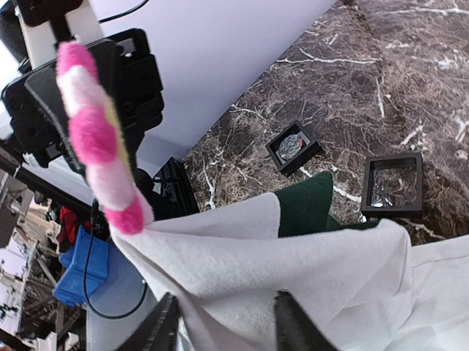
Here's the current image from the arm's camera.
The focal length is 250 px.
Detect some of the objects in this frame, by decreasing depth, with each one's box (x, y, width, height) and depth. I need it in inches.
- blue plastic bin: [53, 227, 56, 79], 23.3 in
- black square box: [266, 121, 56, 56], 13.4 in
- black square box: [361, 153, 63, 65], 8.9 in

